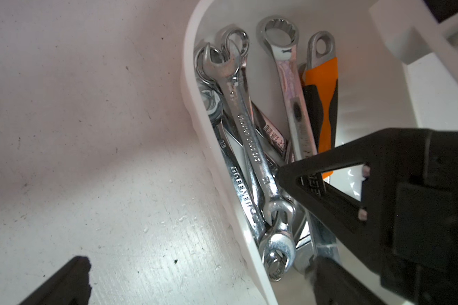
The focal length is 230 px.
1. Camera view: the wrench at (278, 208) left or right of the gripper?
right
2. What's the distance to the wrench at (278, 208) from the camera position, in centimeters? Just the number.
20
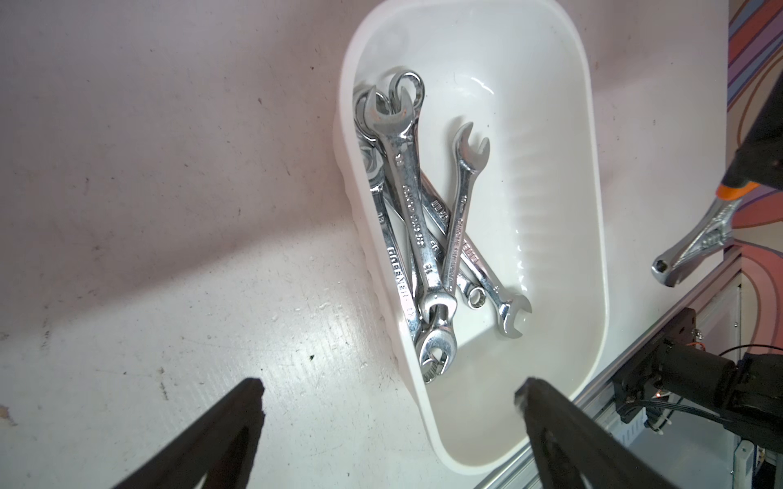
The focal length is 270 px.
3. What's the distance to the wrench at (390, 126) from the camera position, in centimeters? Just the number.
17
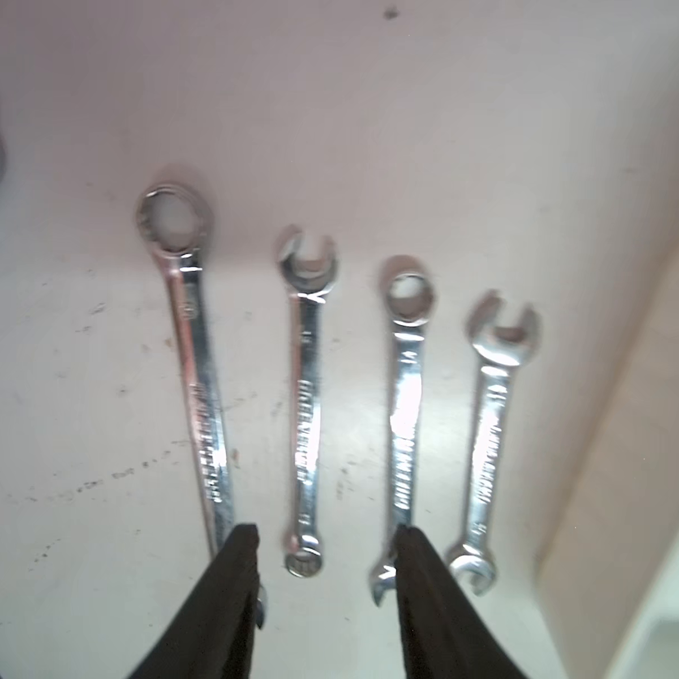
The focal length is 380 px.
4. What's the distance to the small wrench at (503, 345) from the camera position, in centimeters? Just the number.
18
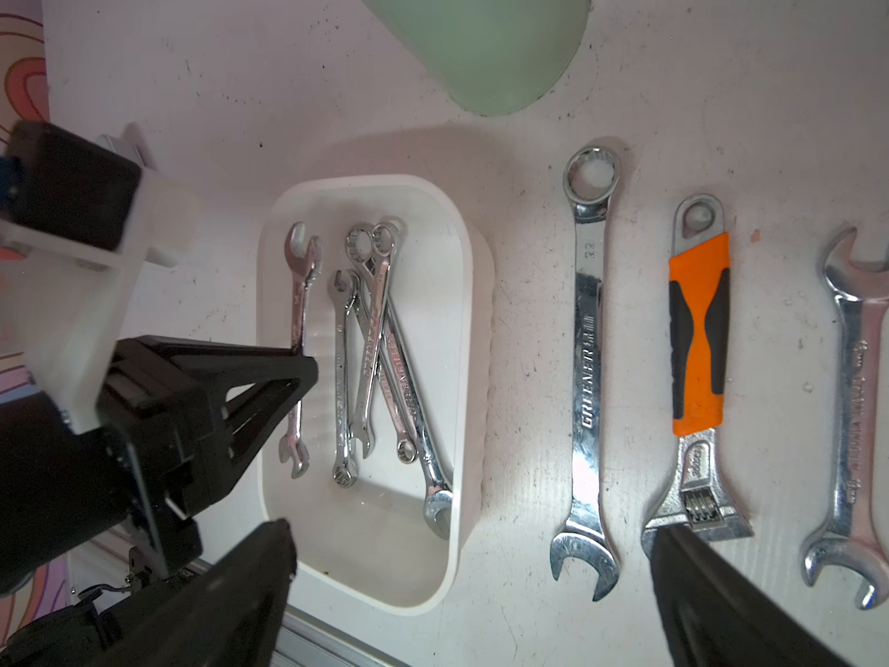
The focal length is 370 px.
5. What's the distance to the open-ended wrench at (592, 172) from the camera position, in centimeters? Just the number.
23
